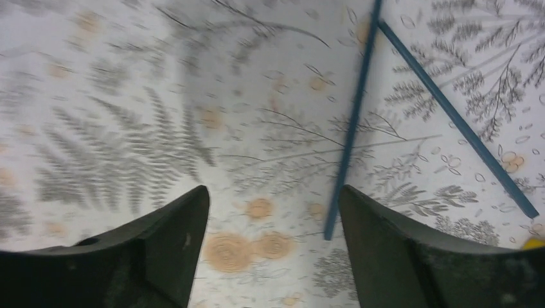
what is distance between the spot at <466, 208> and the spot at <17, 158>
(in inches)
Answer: 13.9 inches
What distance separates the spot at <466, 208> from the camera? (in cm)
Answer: 21.4 centimetres
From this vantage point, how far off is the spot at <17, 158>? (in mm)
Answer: 215 millimetres
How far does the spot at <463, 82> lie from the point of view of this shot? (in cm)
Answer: 17.7 centimetres
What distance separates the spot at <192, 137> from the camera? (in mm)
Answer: 201 millimetres
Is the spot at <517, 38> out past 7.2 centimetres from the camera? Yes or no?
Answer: Yes
